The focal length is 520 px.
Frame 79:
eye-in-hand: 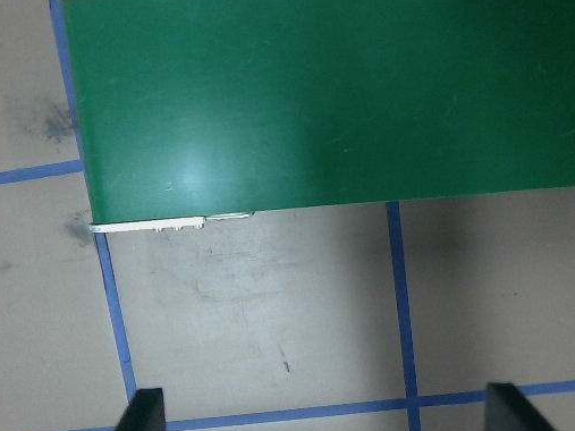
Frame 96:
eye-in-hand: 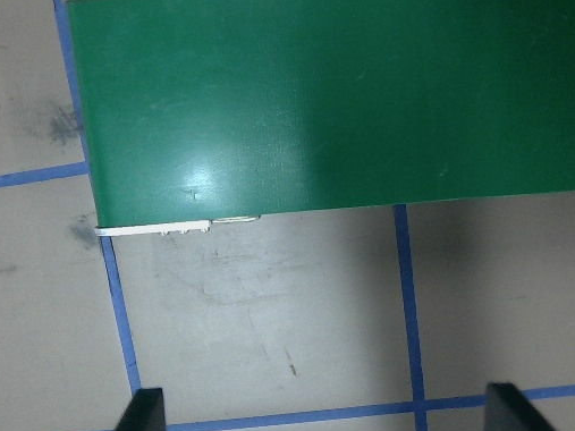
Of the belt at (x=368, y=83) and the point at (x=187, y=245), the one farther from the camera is the point at (x=187, y=245).
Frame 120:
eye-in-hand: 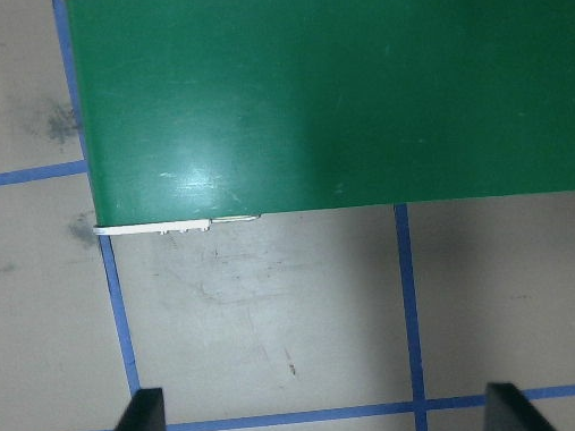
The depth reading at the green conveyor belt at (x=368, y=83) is 0.336 metres.
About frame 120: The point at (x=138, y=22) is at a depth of 0.333 metres.
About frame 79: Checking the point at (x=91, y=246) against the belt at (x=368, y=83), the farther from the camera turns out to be the point at (x=91, y=246).
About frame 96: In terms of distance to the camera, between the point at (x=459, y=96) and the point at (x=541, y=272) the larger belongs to the point at (x=541, y=272).
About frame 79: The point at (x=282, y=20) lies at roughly 0.337 metres from the camera.
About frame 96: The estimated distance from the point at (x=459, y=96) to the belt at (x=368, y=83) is 0.060 metres.
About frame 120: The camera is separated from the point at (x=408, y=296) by 0.432 metres.
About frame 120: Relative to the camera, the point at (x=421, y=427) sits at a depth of 0.452 metres.
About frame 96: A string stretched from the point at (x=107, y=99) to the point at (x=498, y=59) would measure 0.256 metres.
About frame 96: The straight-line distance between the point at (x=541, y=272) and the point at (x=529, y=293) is 0.019 metres.
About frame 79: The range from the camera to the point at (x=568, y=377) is 0.445 metres.
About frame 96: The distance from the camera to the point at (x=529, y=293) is 0.429 metres.
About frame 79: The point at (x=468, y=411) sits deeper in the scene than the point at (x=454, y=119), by 0.109 metres.
